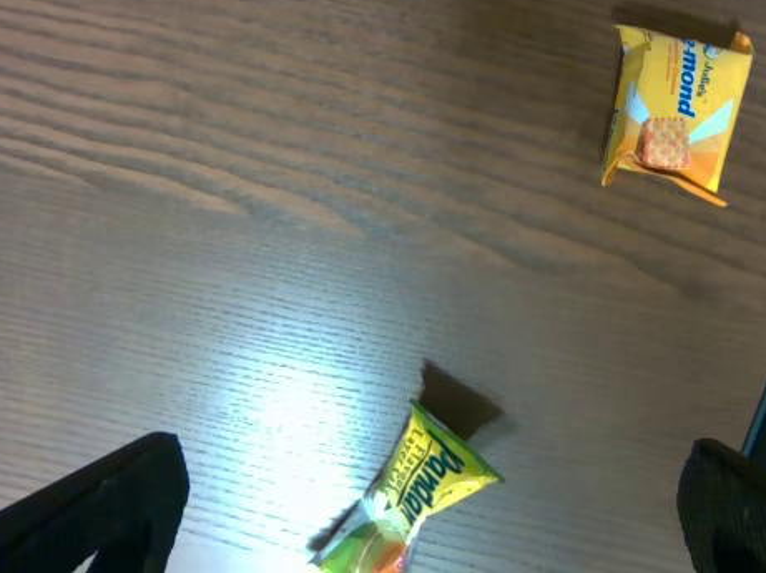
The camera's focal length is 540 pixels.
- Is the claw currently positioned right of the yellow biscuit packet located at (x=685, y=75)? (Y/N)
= N.
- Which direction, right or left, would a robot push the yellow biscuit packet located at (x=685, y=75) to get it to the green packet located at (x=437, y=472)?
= left
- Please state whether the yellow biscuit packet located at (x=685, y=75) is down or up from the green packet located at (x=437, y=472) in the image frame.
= up
